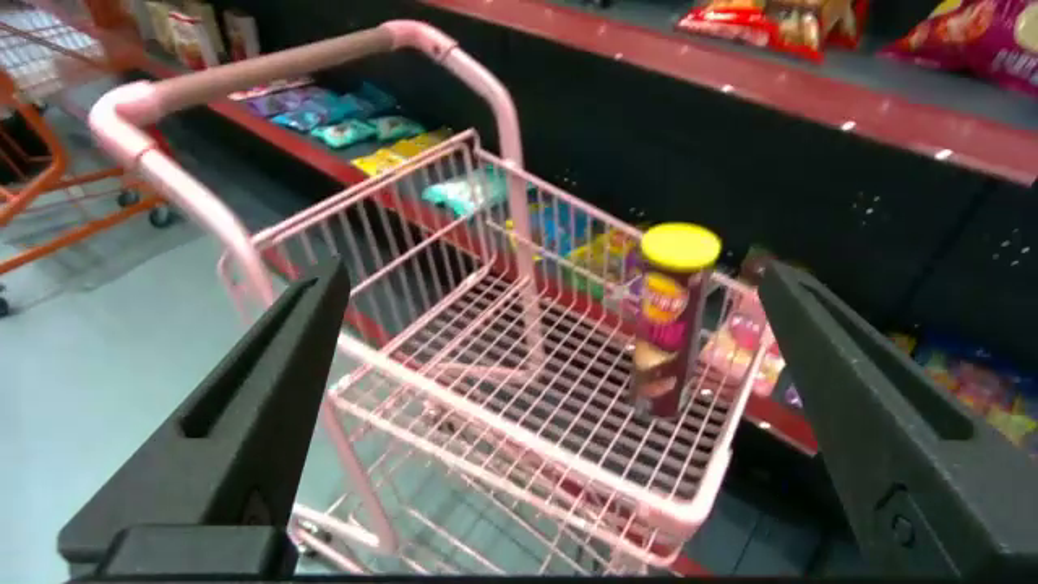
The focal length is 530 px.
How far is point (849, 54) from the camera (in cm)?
62.6
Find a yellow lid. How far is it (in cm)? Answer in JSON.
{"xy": [678, 244], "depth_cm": 48.2}
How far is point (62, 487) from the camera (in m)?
1.193
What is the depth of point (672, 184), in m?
1.012
